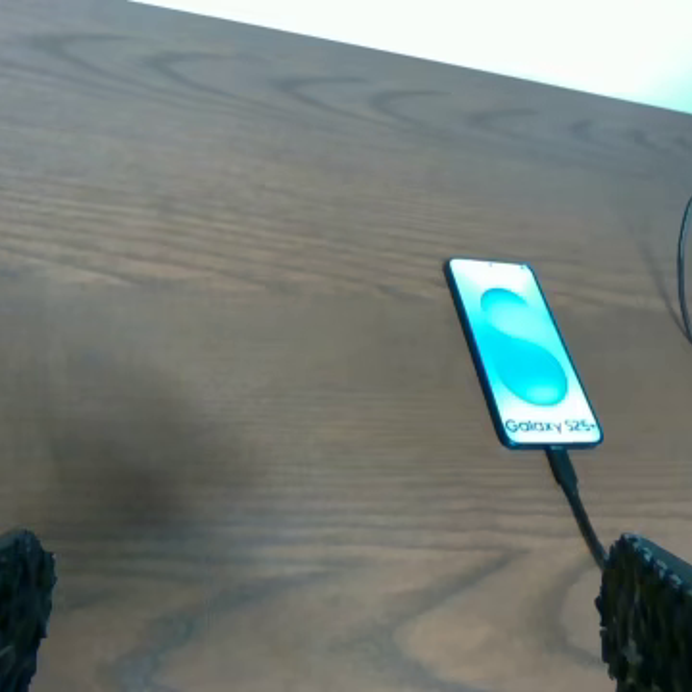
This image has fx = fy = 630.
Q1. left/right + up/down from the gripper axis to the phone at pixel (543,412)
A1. To line the gripper up with the phone at pixel (543,412) in its own frame, it should move 13.6 cm right and 14.1 cm down.

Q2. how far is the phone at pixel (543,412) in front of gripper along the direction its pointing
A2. The phone lies ahead of the gripper tips, along the gripper axis, by 27.1 cm.

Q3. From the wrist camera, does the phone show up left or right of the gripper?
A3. Relative to the end effector, the phone falls on the right.

